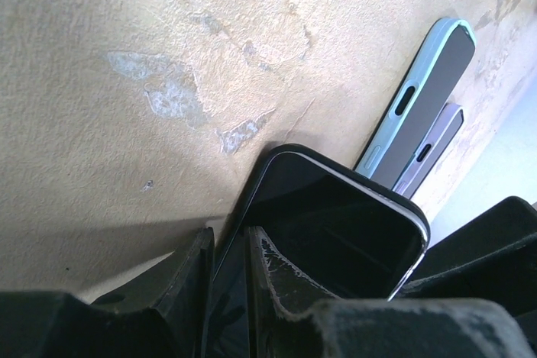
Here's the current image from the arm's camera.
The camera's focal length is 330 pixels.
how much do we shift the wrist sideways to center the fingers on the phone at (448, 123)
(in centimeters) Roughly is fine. right: 19 cm
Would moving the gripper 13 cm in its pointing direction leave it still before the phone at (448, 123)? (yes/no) yes
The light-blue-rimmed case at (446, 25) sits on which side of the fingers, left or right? right
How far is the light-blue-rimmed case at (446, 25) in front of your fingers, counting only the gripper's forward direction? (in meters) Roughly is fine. 0.11 m
